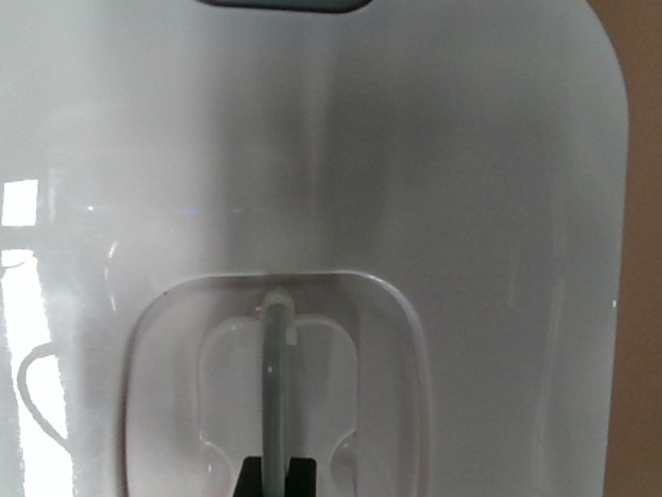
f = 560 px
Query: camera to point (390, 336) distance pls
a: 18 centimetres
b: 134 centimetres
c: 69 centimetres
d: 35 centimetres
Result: a
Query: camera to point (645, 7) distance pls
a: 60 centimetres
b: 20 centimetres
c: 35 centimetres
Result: c
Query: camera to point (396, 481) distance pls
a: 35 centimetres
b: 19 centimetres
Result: b
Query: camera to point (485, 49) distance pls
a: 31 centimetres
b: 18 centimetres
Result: b
